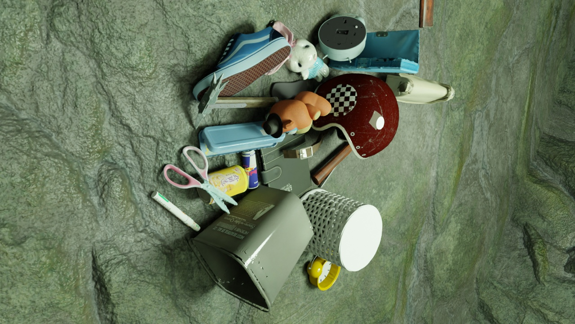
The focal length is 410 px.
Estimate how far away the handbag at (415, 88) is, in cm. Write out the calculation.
Edges: (386, 83), (454, 92)
True span ≈ 22.2 cm
Span in the image = √((454 - 386)² + (92 - 83)²) = 69 px
Depth = focal length · true span / span in the image = 410 · 22.2 / 69 = 131.9 cm
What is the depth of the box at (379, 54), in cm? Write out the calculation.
Edges: (328, 62), (418, 64)
True span ≈ 23.8 cm
Span in the image = √((418 - 328)² + (64 - 62)²) = 90 px
Depth = focal length · true span / span in the image = 410 · 23.8 / 90 = 108.4 cm
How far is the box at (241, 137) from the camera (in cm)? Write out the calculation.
Edges: (200, 147), (285, 134)
True span ≈ 20.1 cm
Span in the image = √((285 - 200)² + (147 - 134)²) = 86 px
Depth = focal length · true span / span in the image = 410 · 20.1 / 86 = 95.8 cm
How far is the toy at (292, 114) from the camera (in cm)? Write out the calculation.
Edges: (263, 129), (328, 101)
True span ≈ 16.5 cm
Span in the image = √((328 - 263)² + (129 - 101)²) = 71 px
Depth = focal length · true span / span in the image = 410 · 16.5 / 71 = 95.3 cm
